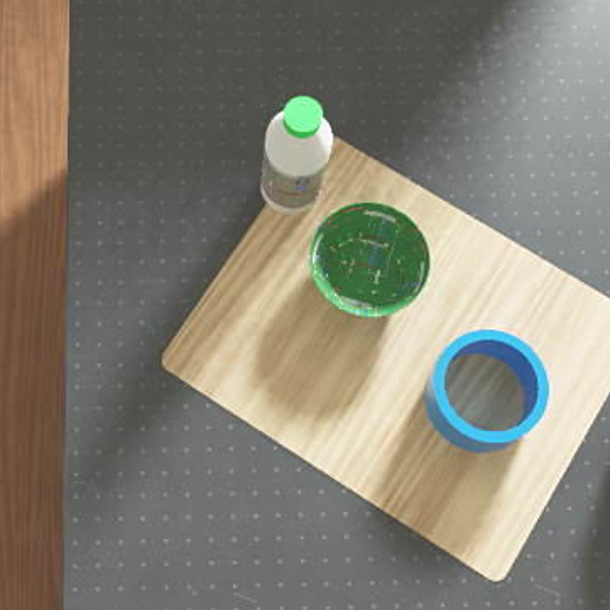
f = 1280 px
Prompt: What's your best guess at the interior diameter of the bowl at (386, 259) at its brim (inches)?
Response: 3.9

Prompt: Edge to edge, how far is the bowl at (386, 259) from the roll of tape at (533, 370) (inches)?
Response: 1.8

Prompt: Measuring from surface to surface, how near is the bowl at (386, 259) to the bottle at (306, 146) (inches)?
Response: 1.0

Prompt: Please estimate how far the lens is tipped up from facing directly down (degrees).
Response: 17

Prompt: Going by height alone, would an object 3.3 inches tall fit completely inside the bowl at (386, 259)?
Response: nope

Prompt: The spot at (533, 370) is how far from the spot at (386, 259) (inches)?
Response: 6.3

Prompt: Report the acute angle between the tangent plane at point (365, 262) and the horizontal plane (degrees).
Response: 0

